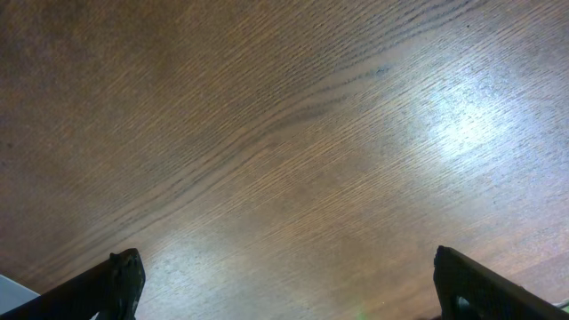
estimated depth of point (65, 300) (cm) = 7
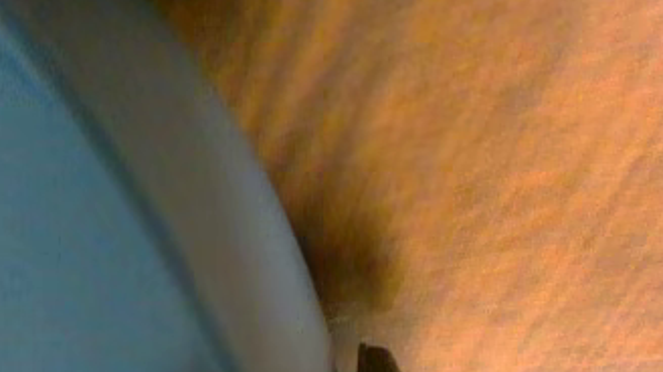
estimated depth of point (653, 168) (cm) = 8
